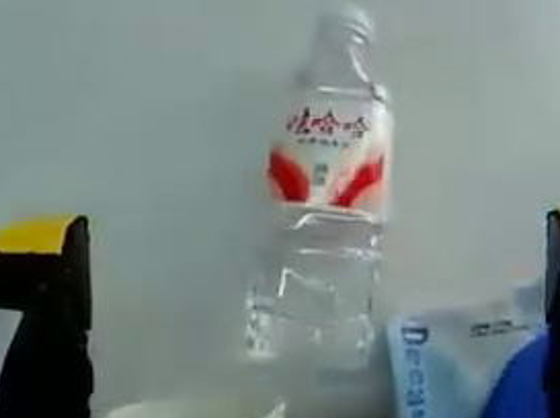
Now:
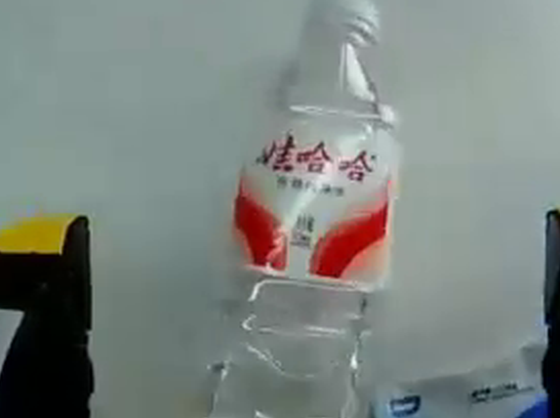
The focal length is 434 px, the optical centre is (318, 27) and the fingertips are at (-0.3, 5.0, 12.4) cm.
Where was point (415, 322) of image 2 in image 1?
[420, 269]
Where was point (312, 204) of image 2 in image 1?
[325, 155]
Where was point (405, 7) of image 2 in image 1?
[400, 21]
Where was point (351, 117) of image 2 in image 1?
[352, 94]
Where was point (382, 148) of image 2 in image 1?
[377, 116]
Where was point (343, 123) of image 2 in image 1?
[345, 98]
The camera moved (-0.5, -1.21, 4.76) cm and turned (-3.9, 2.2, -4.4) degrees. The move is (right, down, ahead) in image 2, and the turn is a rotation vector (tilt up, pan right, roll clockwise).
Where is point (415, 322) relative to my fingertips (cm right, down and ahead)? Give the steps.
Same point in image 1: (420, 269)
Lens distortion: too large to triangulate
Depth ≈ 14.2 cm
Right of the camera ≈ 3.9 cm
Down from the camera ≈ 11.9 cm
From the fingertips = (right, down, depth) - fingertips = (3.9, 11.9, 14.2) - (-0.3, 5.0, 12.4) = (4.2, 6.9, 1.8) cm
Between the fingers? no
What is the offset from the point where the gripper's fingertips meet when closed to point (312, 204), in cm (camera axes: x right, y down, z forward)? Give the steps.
Same point in image 1: (325, 155)
Lens distortion: small
Corrected for the turn = (325, 155) rotated by (3.9, -2.2, 4.4) degrees = (300, 123)
Shift in y = 123 - 204 = -81 px
Pixels from centre = 123 - 27 = 96 px
Depth = (focal length × move down - pixels from centre × move ahead) / shift = (434 × (-1.21) - 96 × 4.76) / (-81) = (-525.14 - 456.96) / (-81) = -982.1 / (-81) = 12.1 cm
Right of the camera ≈ -0.2 cm
Down from the camera ≈ 5.2 cm
From the fingertips = (right, down, depth) - fingertips = (-0.2, 5.2, 12.1) - (-0.3, 5.0, 12.4) = (0.1, 0.2, -0.3) cm
Between the fingers? yes
